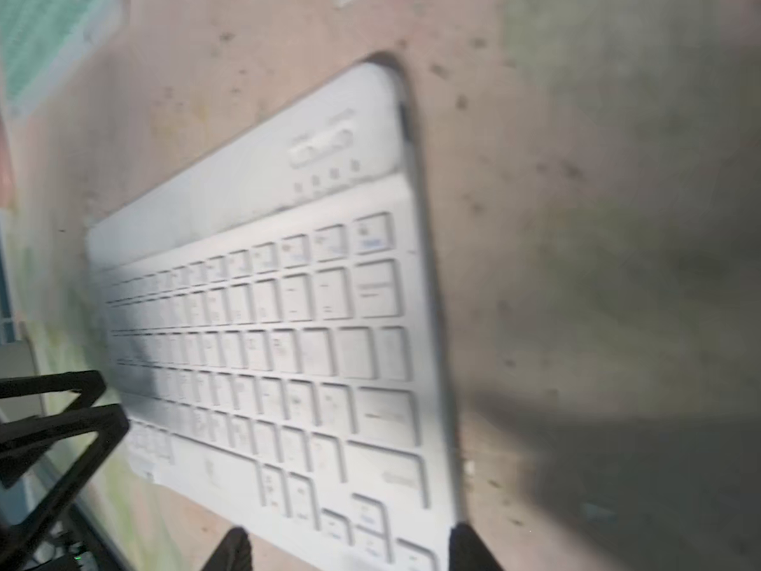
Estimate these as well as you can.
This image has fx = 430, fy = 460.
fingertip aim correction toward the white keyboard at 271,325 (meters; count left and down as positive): [+0.026, -0.007]
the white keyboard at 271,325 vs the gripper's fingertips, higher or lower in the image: higher
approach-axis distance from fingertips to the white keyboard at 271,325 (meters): 0.077
